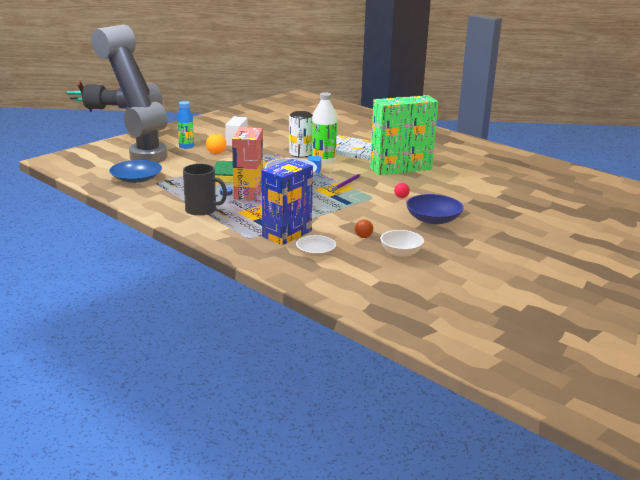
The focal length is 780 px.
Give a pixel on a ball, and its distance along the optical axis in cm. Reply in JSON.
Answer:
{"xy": [364, 228], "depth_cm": 174.8}

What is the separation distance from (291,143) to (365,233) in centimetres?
58.3

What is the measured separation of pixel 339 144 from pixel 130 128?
606mm

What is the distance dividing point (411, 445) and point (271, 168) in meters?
0.85

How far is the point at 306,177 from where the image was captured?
1.72 m

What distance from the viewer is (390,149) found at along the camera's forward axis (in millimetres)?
2111

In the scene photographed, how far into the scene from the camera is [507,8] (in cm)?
434.8

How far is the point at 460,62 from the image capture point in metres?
4.49

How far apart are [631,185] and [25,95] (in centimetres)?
370.1

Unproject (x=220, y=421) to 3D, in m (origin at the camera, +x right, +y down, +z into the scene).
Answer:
(-0.271, 0.493, 2.113)

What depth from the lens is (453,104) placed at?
180.97 inches

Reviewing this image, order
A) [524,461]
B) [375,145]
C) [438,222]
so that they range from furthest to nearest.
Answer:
1. [375,145]
2. [524,461]
3. [438,222]

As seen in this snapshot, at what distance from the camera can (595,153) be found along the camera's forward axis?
13.661 feet

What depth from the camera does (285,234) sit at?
67.96 inches

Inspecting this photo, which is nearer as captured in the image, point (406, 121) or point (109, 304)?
point (406, 121)

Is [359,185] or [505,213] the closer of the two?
[505,213]

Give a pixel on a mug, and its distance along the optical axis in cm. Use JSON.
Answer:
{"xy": [201, 189], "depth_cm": 183.6}

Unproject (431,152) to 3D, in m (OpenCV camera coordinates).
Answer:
(0.310, -0.243, 2.158)

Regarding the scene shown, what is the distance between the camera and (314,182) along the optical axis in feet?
6.80
